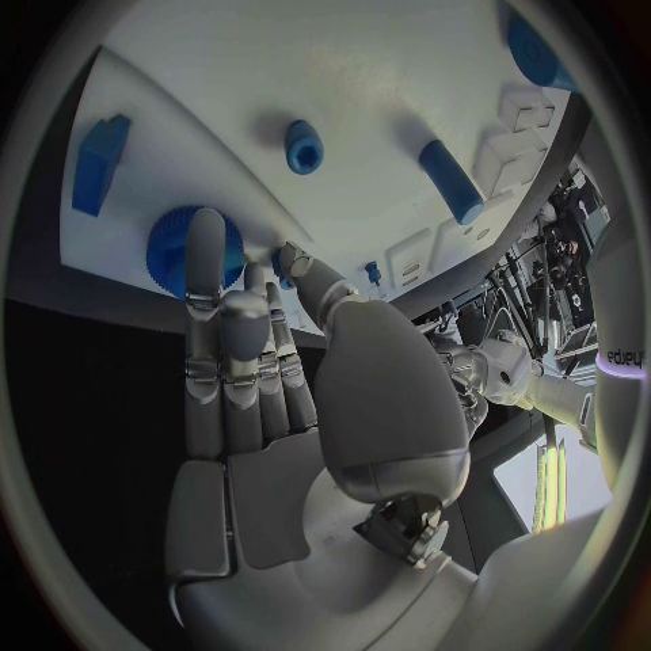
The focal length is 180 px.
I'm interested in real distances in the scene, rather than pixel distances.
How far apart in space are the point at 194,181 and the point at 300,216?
5.7 centimetres

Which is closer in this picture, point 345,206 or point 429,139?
point 429,139

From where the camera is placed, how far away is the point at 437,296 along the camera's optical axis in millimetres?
456

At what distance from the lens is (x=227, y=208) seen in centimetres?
8.0

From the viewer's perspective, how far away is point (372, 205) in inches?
4.09

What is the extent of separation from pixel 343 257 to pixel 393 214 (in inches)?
2.11

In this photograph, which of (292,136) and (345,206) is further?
(345,206)

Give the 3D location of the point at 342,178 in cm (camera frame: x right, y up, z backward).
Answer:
(1.1, 5.8, -7.9)

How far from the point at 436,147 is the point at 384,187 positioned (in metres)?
0.035

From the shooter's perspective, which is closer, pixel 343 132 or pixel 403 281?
pixel 343 132

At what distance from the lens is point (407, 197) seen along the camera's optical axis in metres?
0.100

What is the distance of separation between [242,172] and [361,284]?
0.175m

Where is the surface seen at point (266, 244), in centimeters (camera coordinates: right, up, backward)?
(-3.6, 4.3, -11.5)

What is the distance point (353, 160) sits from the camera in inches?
2.79

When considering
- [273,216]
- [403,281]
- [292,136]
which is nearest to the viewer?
[292,136]

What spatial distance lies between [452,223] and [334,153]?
0.157m

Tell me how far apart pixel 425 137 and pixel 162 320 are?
22.9 cm

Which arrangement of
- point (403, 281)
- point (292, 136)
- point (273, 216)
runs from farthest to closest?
point (403, 281) > point (273, 216) > point (292, 136)

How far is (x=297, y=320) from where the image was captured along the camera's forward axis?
251 mm

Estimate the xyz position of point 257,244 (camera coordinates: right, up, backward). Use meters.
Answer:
(-0.042, 0.042, -0.112)

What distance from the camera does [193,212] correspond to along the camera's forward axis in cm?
6.9

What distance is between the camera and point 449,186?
0.063 meters

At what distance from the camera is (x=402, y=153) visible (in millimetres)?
71
